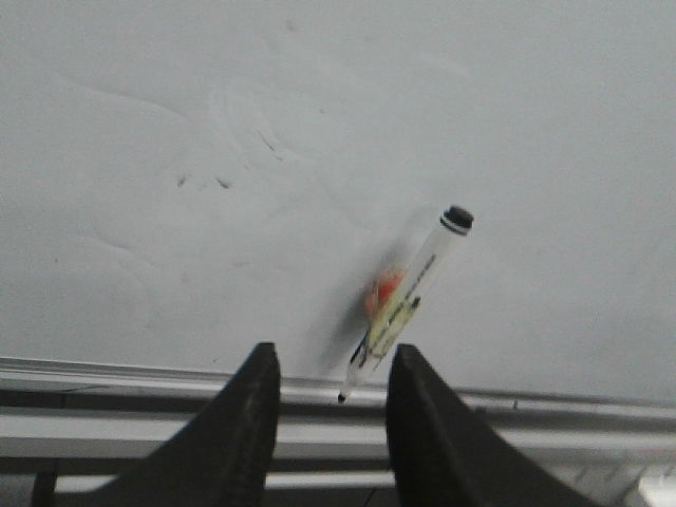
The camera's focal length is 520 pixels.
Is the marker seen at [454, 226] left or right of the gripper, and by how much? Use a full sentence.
Seen from the wrist camera, the marker seen at [454, 226] is offset from the fingertips by 58 mm right.
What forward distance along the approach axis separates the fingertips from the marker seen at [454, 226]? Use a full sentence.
The axial distance from the jaws to the marker seen at [454, 226] is 137 mm.
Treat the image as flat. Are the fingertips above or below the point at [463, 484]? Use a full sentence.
The fingertips appear above the point at [463, 484] in the image.
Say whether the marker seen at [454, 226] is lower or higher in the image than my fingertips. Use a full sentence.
The marker seen at [454, 226] is higher in the image.
